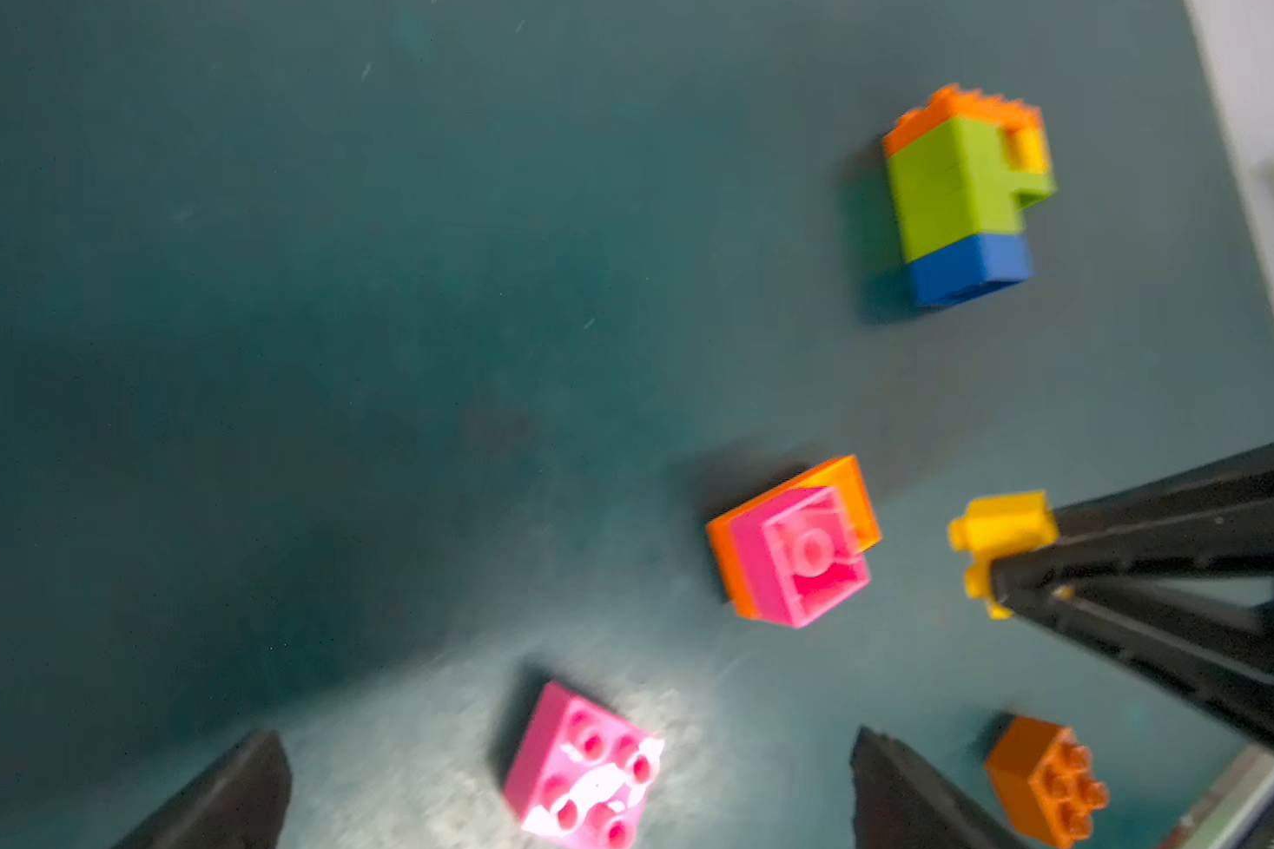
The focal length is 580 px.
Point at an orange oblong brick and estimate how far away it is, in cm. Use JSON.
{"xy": [1038, 766], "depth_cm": 22.5}
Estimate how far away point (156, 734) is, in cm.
12.9
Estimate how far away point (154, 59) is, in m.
0.145
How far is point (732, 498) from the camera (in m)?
0.201
